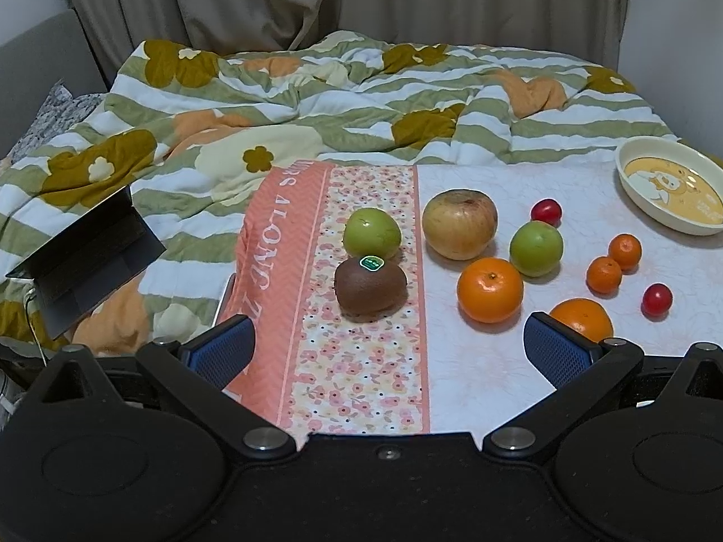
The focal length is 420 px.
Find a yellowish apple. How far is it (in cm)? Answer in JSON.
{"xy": [460, 223], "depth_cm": 37.7}
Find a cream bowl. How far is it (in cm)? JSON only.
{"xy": [677, 194], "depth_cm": 47.4}
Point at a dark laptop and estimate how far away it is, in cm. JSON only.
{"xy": [87, 252], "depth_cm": 69.8}
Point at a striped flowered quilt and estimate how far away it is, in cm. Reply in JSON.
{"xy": [335, 100], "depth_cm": 103.5}
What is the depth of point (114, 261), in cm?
69.5
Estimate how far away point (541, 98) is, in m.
1.050
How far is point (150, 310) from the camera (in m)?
0.634
